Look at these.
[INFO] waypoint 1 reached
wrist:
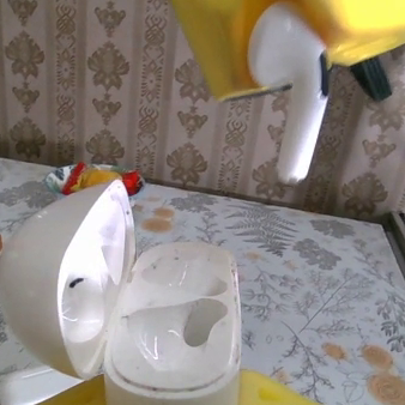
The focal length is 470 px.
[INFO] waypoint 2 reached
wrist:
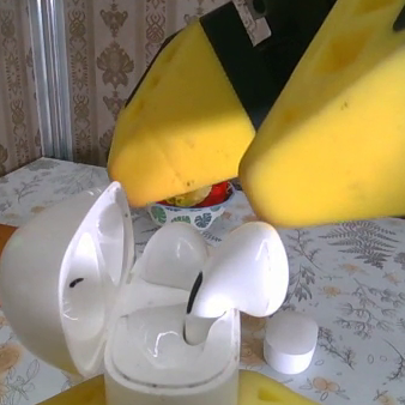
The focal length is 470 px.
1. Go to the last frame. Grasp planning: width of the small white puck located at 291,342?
around 40 mm
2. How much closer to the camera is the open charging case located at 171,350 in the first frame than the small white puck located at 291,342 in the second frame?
302 mm
